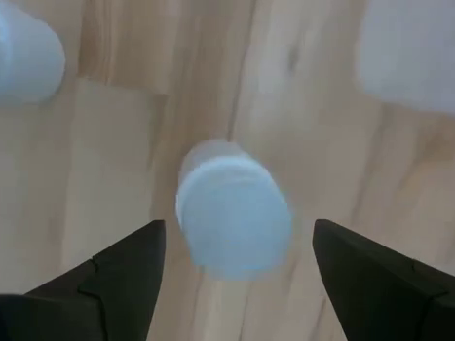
In this picture, how far from the camera is the eleventh bottle at pixel 233,207?
a. 0.10 m
b. 0.16 m
a.
In the wrist-mounted camera's frame, is an up or a down shift needed to point at the eleventh bottle at pixel 233,207?
a. up
b. down
a.
